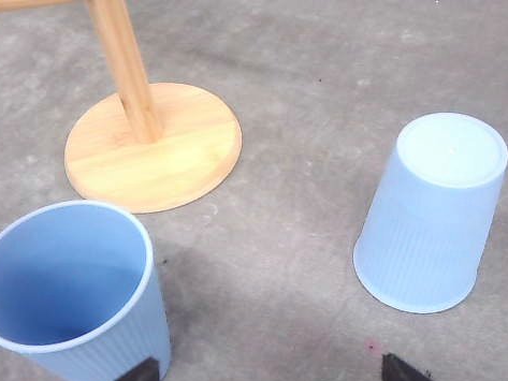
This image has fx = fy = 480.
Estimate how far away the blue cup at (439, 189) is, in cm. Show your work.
True span ~ 12.5 cm
Edge pixels: (400, 308), (464, 115)
Apparent span = sqrt((464 - 400)**2 + (308 - 115)**2) = 203 px
Distance = focal length * true span / apparent span = 480 * 12.5 / 203 = 29.6 cm
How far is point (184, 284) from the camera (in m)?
0.344
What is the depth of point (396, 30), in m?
0.506
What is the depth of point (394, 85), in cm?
45.7
